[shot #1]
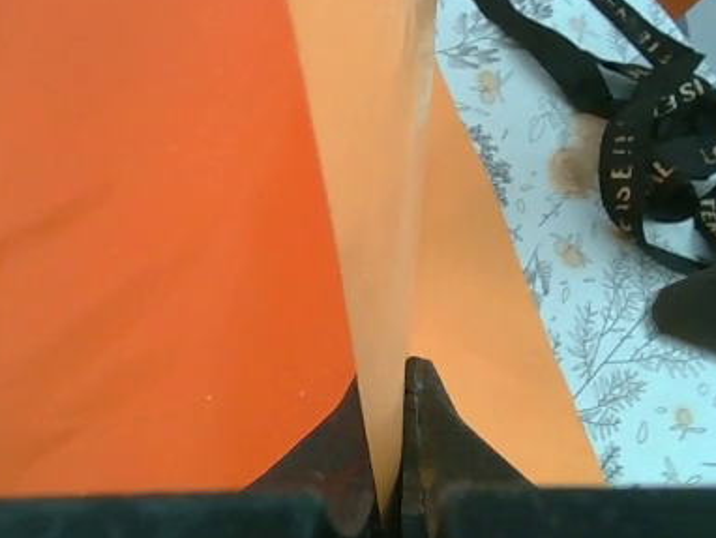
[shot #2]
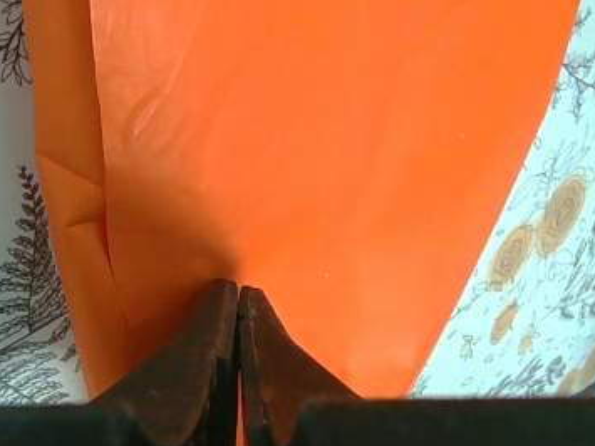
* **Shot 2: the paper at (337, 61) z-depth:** 15.5 cm
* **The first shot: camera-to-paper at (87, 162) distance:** 28.7 cm
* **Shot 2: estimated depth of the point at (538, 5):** 21.2 cm
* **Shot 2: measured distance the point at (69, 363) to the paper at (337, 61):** 9.2 cm
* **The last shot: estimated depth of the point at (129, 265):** 12.7 cm
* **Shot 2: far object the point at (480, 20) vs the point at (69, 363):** The point at (480, 20)
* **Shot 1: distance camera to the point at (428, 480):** 8.2 cm
